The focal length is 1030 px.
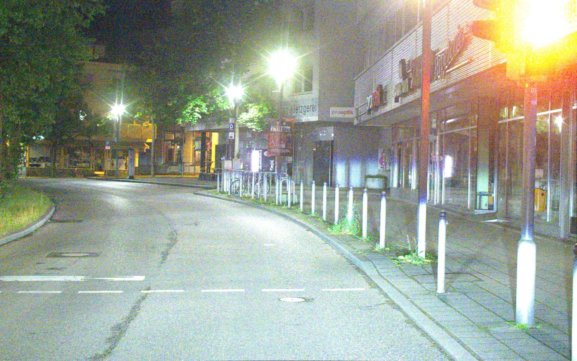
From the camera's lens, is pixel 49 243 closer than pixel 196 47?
Yes

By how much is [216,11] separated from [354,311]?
136 ft

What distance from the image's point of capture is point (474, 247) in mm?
17264

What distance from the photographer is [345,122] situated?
5115 cm

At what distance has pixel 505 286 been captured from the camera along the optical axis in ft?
39.3

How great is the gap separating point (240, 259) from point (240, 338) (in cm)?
669

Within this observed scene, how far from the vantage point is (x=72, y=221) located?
24.9 metres

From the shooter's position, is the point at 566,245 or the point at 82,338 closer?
the point at 82,338

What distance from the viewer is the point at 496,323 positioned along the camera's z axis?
372 inches

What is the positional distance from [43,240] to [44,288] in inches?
293

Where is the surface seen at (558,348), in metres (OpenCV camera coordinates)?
(2.16, 1.35, 8.18)

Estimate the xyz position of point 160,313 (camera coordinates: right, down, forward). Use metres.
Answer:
(-1.27, 1.36, 10.35)

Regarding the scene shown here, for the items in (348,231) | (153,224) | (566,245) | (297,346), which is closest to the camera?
(297,346)

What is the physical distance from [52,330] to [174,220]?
1612cm

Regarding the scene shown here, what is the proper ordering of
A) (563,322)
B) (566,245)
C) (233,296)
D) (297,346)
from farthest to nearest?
(566,245) → (233,296) → (563,322) → (297,346)

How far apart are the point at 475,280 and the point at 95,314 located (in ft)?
15.8

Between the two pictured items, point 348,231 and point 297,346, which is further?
point 348,231

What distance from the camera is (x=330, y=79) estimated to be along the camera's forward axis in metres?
50.6

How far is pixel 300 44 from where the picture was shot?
5064 centimetres

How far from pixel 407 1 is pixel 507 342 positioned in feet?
85.4

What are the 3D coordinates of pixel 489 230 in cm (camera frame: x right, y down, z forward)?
(417, 110, 2116)

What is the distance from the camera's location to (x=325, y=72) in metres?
50.8

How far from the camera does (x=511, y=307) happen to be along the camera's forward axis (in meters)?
10.5
